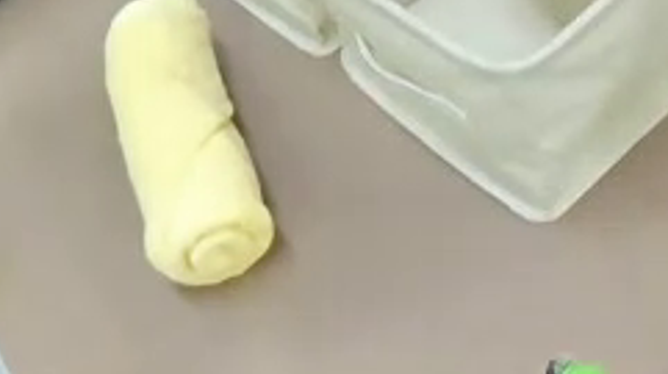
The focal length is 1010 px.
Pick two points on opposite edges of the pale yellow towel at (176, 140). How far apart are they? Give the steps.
Physical size ≈ 7.6 cm
Endpoints: (126, 157), (232, 123)
Size in pixels = sqrt((232 - 126)^2 + (157 - 123)^2) = 111 px
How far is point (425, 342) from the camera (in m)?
0.602
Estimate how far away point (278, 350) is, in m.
0.634
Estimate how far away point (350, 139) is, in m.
0.711
